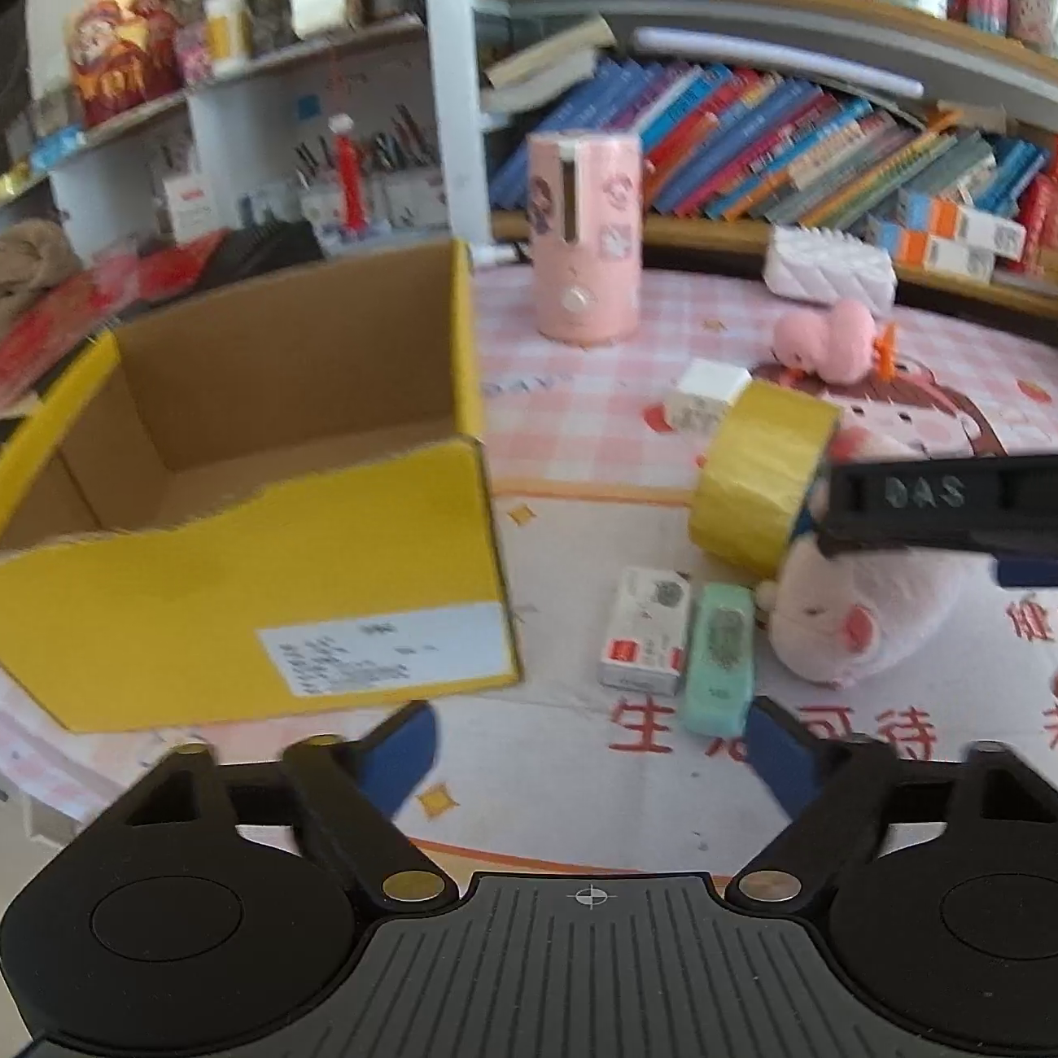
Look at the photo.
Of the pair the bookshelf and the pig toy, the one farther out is the bookshelf.
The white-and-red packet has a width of three centimetres.
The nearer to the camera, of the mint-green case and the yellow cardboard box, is the yellow cardboard box.
